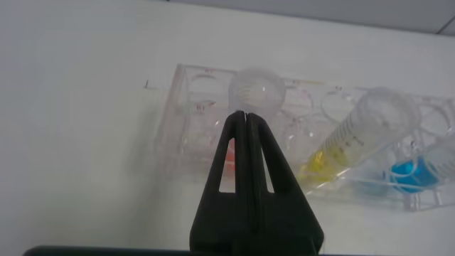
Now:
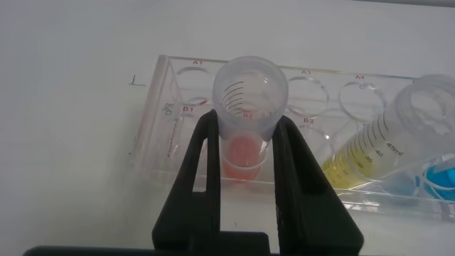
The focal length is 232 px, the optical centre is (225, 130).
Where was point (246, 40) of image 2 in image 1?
[245, 52]
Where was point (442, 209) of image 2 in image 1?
[404, 197]
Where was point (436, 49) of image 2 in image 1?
[405, 66]
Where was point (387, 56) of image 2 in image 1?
[364, 70]
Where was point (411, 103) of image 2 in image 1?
[368, 107]
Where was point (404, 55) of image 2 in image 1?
[378, 70]
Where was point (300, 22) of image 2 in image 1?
[292, 38]
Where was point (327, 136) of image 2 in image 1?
[311, 134]
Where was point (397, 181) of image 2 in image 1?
[368, 174]
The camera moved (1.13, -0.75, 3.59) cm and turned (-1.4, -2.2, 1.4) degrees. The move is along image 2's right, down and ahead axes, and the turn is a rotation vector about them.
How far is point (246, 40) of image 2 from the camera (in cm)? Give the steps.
In image 1: (245, 52)
Lens distortion: small
With the camera's turn undone = (245, 52) rotated by (1.4, 2.2, -1.4) degrees = (252, 45)
Shift in x = 252 - 246 = 6 px, too small to triangulate
Depth ≈ 27.0 cm
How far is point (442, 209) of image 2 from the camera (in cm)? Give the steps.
In image 1: (404, 197)
Lens distortion: small
With the camera's turn undone = (404, 197) rotated by (1.4, 2.2, -1.4) degrees = (419, 188)
Shift in x = 419 - 442 = -23 px
Pixels from centre = 419 - 225 = 194 px
Depth = (focal length * move right - pixels from centre * move ahead) / shift = (232 * 1.13 - 194 * 3.59) / (-23) = (262.16 - 696.46) / (-23) = -434.3 / (-23) = 18.9 cm
